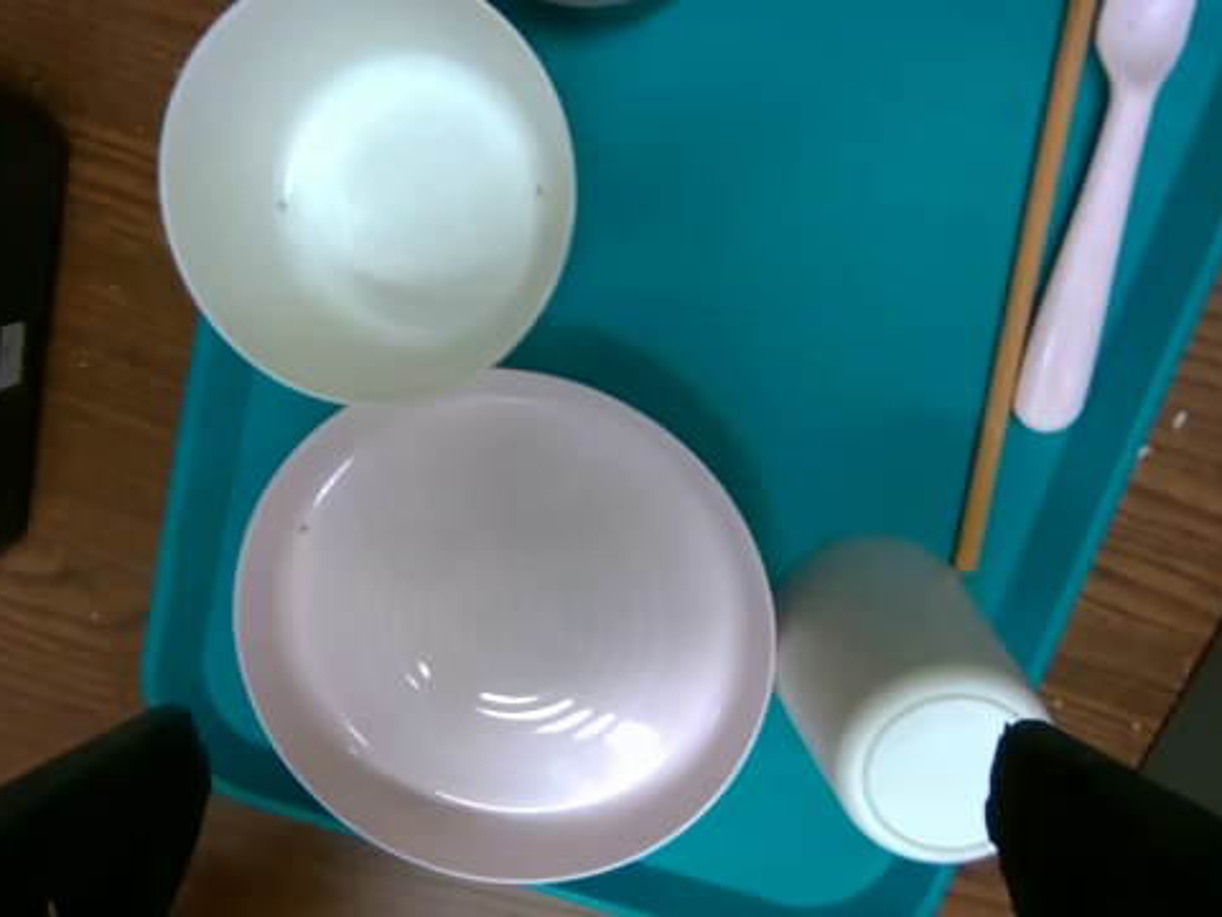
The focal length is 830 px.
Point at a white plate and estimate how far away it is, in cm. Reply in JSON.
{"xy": [505, 607], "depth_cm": 29.7}
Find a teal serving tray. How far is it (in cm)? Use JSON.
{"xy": [810, 131], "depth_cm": 25.9}
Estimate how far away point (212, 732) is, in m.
0.315
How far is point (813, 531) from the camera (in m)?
0.286
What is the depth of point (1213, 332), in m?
0.265
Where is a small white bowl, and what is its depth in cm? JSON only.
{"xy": [370, 164], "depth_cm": 26.9}
